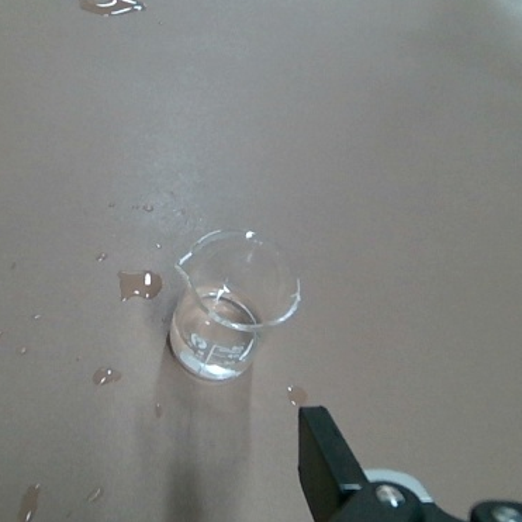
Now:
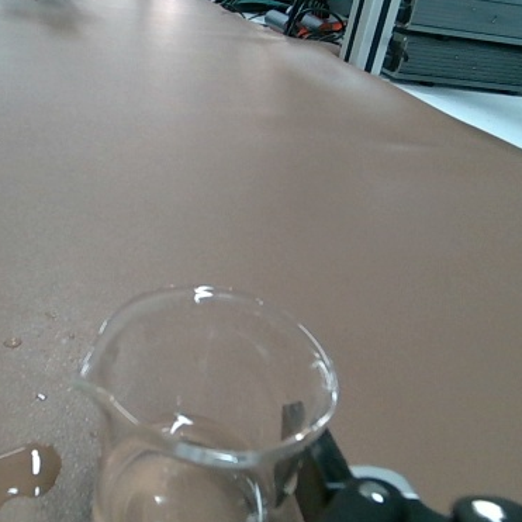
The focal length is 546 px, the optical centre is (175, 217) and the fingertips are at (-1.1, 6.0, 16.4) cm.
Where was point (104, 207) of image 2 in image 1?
[231, 110]
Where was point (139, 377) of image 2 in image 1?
[206, 269]
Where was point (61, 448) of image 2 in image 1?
[163, 278]
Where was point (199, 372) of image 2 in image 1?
[238, 273]
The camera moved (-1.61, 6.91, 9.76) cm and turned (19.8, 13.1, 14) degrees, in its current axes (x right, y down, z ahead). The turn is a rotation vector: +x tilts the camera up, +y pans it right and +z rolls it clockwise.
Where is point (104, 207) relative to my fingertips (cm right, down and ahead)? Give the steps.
Match in image 1: (231, 110)
Lens distortion: small
With the camera's turn undone = (231, 110) rotated by (-19.8, -13.1, -14) degrees = (101, 305)
Shift in y = 305 - 207 = 98 px
Pixels from centre = 305 - 217 = 88 px
Depth = (focal length * move down - pixels from centre * move ahead) / shift = (546 * 6.91 - 88 * 9.76) / 98 = (3772.86 - 858.88) / 98 = 2913.98 / 98 = 29.7 cm
Right of the camera = (x - centre x) * depth / focal length = (104 - 175) * 29.7 / 546 = -3.9 cm
Down from the camera = (y - centre y) * depth / focal length = (207 - 217) * 29.7 / 546 = -0.5 cm
Offset = (right, down, depth) - fingertips = (-3.9, -0.5, 29.7) - (-1.1, 6.0, 16.4) = (-2.8, -6.5, 13.3) cm
Between the fingers? no
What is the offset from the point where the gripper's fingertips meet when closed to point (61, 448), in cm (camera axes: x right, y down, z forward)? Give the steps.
Match in image 1: (163, 278)
Lens distortion: small
With the camera's turn undone = (163, 278) rotated by (-19.8, -13.1, -14) degrees = (70, 507)
Shift in y = 507 - 448 = 59 px
Pixels from centre = 507 - 217 = 290 px
Depth = (focal length * move down - pixels from centre * move ahead) / shift = (546 * 6.91 - 290 * 9.76) / 59 = (3772.86 - 2830.4) / 59 = 942.46 / 59 = 16.0 cm
Right of the camera = (x - centre x) * depth / focal length = (61 - 175) * 16.0 / 546 = -3.3 cm
Down from the camera = (y - centre y) * depth / focal length = (448 - 217) * 16.0 / 546 = 6.8 cm
Offset = (right, down, depth) - fingertips = (-3.3, 6.8, 16.0) - (-1.1, 6.0, 16.4) = (-2.2, 0.8, -0.4) cm
Between the fingers? maybe
